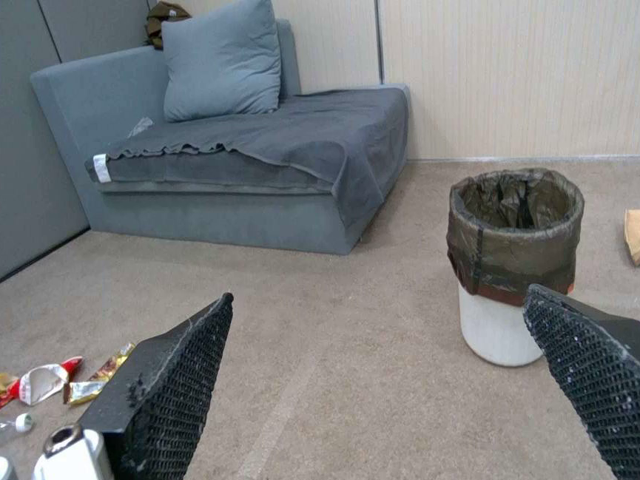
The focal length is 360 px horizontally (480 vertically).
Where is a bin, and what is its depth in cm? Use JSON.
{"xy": [513, 259], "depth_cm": 65.8}
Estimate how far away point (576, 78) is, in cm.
141.2
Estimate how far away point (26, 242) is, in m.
1.456
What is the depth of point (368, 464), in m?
0.661
